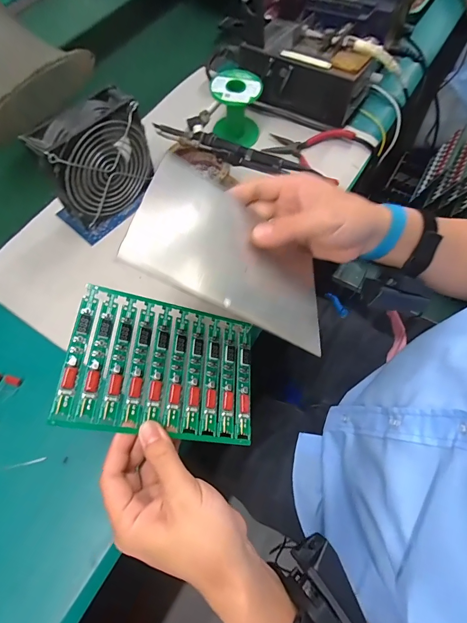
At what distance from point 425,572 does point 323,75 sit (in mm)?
553

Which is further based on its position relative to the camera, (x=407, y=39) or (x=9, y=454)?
(x=407, y=39)

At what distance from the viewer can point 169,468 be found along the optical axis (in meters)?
0.249

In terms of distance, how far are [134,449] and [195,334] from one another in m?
0.112

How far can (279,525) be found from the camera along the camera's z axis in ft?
1.622

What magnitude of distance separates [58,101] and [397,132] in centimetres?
50.9

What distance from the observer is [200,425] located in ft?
0.963

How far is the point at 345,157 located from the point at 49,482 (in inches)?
21.15

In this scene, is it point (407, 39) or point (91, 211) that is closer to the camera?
point (91, 211)

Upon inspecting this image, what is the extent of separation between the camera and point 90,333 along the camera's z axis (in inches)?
11.20

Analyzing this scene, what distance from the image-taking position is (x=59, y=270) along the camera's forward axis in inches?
16.29

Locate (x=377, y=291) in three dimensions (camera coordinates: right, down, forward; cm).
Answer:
(14.9, -2.1, 35.1)

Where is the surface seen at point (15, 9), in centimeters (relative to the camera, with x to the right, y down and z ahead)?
(-48.0, -66.6, 74.7)

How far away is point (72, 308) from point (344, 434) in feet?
1.213

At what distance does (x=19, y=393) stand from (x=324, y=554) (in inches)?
12.79

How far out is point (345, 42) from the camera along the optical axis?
46.2 cm

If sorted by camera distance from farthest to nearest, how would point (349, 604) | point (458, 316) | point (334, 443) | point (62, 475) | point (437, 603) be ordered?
1. point (334, 443)
2. point (458, 316)
3. point (62, 475)
4. point (349, 604)
5. point (437, 603)

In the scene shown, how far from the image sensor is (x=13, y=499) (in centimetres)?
31.4

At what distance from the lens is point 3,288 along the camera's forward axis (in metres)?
0.396

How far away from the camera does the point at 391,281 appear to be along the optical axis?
1.139ft

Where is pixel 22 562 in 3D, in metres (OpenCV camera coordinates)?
(-0.183, 0.217, 0.294)

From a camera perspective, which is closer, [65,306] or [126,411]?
[126,411]

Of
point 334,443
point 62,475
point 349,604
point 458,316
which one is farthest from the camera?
point 334,443
